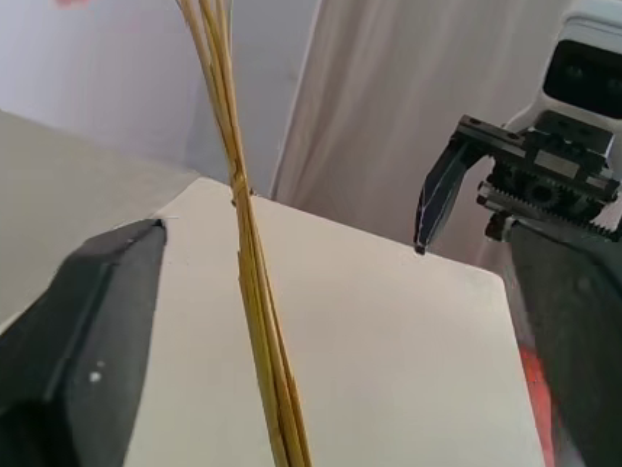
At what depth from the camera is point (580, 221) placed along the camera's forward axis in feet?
0.88

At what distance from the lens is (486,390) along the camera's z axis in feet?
1.62

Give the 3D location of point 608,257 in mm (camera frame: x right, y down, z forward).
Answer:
(41, 3, 81)

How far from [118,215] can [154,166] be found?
0.531 feet

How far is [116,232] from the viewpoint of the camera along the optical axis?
9.2 centimetres

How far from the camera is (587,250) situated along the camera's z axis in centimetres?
8.3

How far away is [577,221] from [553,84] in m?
0.06

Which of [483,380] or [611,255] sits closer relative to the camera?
[611,255]

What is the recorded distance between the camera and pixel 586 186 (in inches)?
10.13

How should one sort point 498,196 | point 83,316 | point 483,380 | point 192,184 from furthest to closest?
point 192,184 > point 483,380 > point 498,196 > point 83,316

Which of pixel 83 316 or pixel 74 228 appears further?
pixel 74 228

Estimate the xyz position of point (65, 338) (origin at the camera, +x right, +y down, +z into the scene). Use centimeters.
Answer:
(-2.8, 1.2, 6.4)

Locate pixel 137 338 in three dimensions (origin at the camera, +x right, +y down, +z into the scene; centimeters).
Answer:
(-2.6, 1.6, 8.4)

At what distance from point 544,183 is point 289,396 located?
0.19 m

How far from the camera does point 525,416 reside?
1.554 ft

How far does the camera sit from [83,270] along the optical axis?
0.07 meters

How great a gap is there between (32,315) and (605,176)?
253 mm

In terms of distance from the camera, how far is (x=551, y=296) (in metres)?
0.09

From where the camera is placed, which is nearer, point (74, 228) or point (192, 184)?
point (74, 228)

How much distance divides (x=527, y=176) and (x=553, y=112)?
3.1 centimetres

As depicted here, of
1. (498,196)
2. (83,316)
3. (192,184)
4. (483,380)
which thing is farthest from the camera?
(192,184)

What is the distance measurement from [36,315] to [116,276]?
12mm

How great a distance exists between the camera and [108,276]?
0.07 meters
